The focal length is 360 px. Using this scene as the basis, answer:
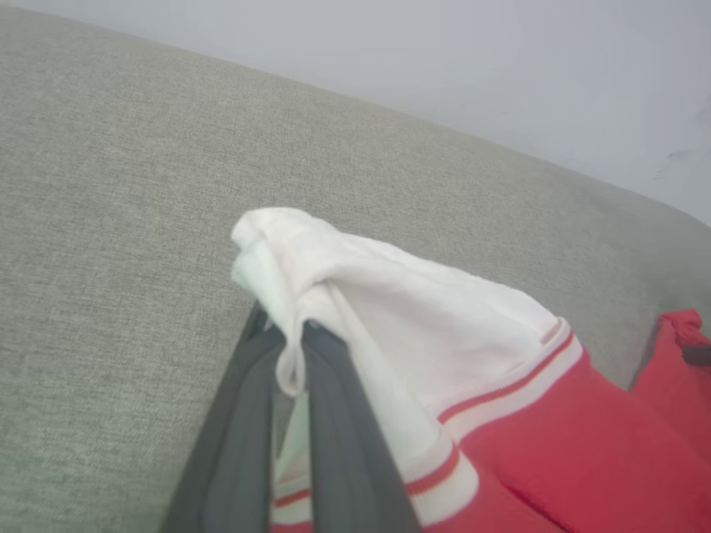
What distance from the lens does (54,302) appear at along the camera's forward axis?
0.446 feet

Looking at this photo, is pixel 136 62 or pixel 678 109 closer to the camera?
pixel 136 62

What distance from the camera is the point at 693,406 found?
0.25m

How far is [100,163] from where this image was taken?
18.7cm

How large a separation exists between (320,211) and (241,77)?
0.580ft

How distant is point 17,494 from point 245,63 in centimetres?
54.5

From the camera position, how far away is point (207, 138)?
234 millimetres

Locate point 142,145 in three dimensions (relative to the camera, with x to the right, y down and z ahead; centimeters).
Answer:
(-13.2, -7.6, 20.8)

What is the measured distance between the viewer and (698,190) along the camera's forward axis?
795 millimetres

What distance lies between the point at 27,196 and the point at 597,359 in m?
0.34

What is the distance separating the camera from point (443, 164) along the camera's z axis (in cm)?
33.4

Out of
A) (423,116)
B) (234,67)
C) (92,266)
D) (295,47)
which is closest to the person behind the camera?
(92,266)

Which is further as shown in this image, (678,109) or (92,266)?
(678,109)

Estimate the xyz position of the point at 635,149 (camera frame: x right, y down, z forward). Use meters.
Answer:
(0.505, -0.212, 0.698)

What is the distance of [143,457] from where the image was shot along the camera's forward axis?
0.400 ft

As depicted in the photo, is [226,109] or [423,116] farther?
[423,116]

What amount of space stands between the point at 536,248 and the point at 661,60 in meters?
0.52

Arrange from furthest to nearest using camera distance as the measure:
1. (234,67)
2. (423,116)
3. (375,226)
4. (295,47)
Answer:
1. (423,116)
2. (295,47)
3. (234,67)
4. (375,226)

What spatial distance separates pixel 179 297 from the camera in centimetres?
16.0

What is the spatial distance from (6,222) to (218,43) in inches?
17.39

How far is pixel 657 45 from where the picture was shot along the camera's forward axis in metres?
0.55

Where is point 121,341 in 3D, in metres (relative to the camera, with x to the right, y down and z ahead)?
(-0.096, 0.031, 0.139)

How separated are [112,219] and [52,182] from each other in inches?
1.58
